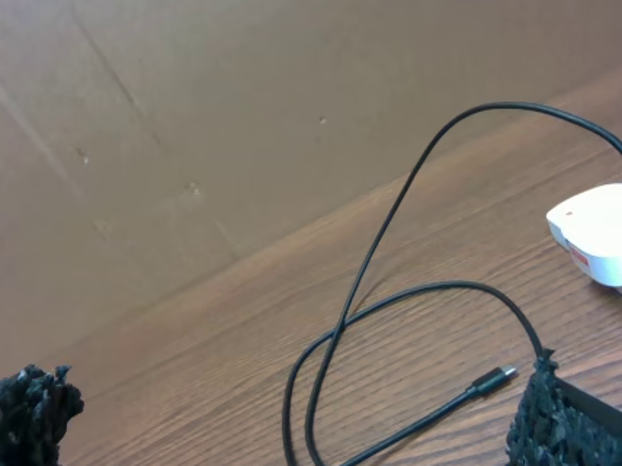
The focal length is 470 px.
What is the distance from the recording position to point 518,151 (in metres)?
0.52

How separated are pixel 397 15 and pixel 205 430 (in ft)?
1.60

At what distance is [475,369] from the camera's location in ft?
1.04

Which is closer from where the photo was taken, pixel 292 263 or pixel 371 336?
pixel 371 336

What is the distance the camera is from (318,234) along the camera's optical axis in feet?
1.99

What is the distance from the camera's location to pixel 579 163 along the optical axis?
44.9cm

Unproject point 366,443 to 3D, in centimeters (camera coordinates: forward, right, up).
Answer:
(31.2, 3.6, -13.7)

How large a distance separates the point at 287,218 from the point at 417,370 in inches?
13.68

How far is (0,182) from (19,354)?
0.29 metres

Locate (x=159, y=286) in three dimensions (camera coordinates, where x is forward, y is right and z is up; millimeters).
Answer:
(688, -223, -79)

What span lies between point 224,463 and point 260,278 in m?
0.26

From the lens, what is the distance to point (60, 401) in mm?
92

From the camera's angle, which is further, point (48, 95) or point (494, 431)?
point (48, 95)

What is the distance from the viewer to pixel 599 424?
7.3 centimetres

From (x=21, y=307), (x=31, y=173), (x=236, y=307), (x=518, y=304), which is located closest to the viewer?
(x=518, y=304)

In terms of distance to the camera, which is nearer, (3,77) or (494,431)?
(494,431)

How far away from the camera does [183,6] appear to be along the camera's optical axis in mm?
535

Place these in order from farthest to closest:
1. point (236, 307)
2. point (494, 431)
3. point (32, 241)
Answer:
point (32, 241)
point (236, 307)
point (494, 431)

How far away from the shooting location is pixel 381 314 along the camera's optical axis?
41.2 centimetres

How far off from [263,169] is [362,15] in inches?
8.75

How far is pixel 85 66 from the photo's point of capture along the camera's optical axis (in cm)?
55.8

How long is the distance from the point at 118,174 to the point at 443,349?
47.2 cm

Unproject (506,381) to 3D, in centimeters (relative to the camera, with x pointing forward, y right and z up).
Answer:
(29.7, 12.1, -9.2)
